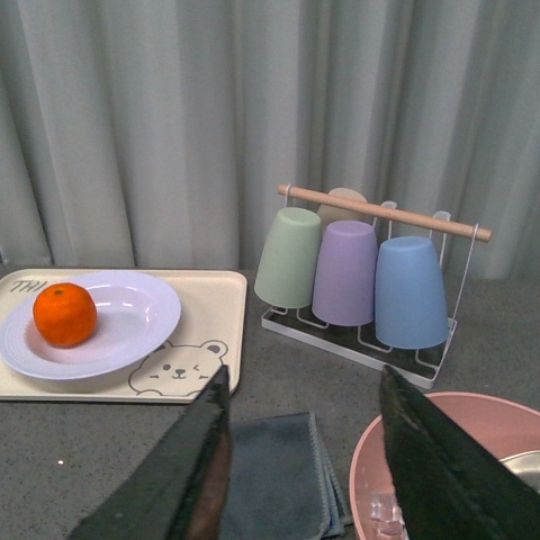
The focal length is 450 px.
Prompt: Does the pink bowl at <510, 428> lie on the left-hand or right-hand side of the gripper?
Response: right

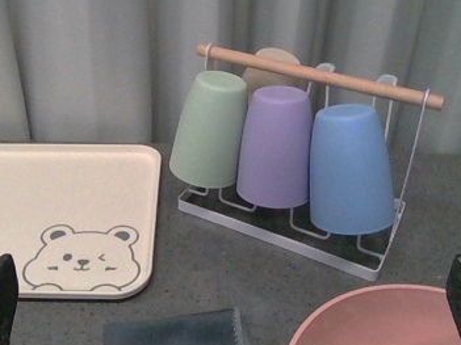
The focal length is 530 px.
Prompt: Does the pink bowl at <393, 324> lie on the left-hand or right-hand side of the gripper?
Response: right

